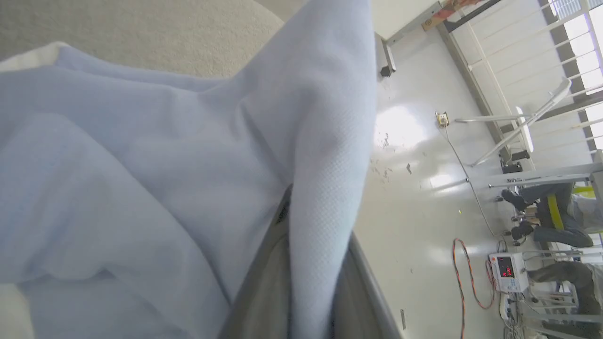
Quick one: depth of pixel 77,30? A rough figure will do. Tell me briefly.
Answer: The range from the camera to pixel 77,30 is 16 cm.
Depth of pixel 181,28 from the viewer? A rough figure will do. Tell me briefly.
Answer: The image puts pixel 181,28 at a depth of 22 cm.
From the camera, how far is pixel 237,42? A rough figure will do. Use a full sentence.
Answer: From the viewpoint of this photo, pixel 237,42 is 26 cm away.
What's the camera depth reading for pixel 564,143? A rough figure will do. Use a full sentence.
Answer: Seen from the camera, pixel 564,143 lies at a depth of 254 cm.
